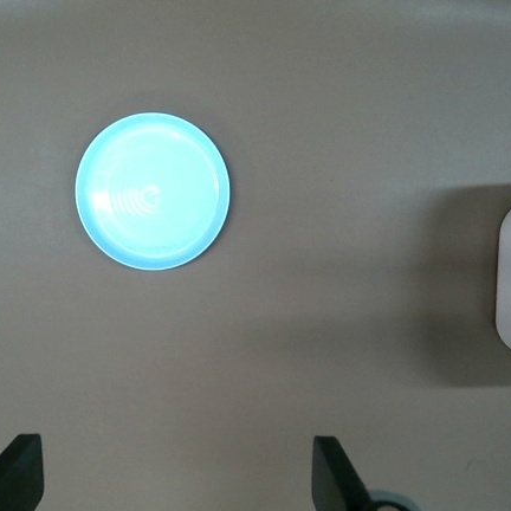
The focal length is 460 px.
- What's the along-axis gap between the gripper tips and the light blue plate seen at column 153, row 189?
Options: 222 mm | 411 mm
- 411 mm
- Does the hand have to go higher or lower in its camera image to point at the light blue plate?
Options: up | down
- up
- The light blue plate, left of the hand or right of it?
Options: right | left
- left
